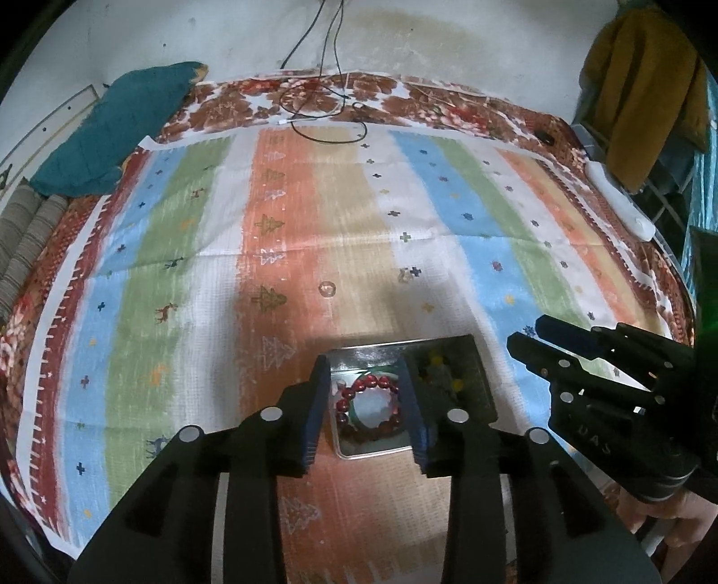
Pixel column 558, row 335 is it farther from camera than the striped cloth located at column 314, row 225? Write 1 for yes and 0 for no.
0
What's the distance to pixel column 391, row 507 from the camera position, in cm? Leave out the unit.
20.2
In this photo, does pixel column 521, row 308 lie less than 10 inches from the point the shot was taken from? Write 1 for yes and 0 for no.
0
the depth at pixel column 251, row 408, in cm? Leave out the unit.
23.6
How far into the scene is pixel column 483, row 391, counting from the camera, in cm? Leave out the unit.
22.8
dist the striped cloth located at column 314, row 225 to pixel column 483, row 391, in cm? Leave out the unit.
30.9
